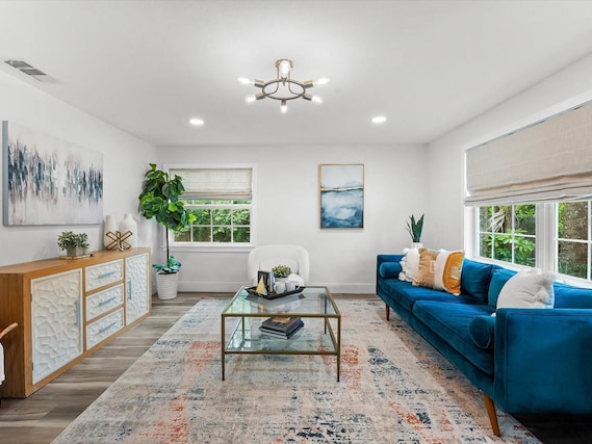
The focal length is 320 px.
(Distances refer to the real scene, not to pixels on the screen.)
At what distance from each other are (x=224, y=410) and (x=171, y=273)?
303 centimetres

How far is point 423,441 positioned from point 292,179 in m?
3.84

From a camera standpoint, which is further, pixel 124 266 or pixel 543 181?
pixel 124 266

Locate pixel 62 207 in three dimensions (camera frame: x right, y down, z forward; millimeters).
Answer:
(-2264, -141, 2991)

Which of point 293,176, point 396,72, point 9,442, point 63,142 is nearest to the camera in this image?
point 9,442

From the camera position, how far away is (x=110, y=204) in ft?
12.6

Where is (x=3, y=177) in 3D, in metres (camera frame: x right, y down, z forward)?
(-2.29, -0.35, 2.39)

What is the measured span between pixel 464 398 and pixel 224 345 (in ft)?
5.56

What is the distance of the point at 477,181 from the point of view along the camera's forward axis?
366 cm

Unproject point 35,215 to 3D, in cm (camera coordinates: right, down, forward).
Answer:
(-227, -5, 267)

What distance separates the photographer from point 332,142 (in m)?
4.91

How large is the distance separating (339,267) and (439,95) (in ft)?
9.44

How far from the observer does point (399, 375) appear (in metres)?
2.47

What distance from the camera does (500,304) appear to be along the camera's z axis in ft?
7.65

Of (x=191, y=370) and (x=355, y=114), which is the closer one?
(x=191, y=370)

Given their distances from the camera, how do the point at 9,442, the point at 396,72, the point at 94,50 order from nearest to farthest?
the point at 9,442 < the point at 94,50 < the point at 396,72

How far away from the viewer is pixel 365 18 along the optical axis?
6.06ft

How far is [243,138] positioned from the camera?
15.1 feet

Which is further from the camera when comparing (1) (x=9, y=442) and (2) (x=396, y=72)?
(2) (x=396, y=72)

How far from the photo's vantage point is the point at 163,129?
4.09 meters

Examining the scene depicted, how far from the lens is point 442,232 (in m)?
4.54

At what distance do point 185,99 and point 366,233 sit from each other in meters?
3.27

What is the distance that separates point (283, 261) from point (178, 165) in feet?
7.75
